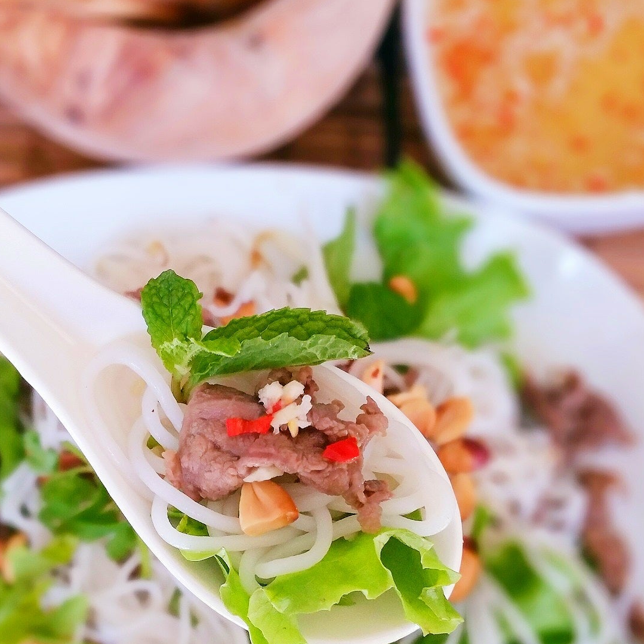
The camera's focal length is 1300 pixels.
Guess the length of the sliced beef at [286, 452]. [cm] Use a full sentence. In the real world, the longest dimension of the sliced beef at [286, 452] is about 3.5 centimeters.
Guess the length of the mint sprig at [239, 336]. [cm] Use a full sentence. In the real world, the longest dimension of the mint sprig at [239, 336] is about 3.8 centimeters.
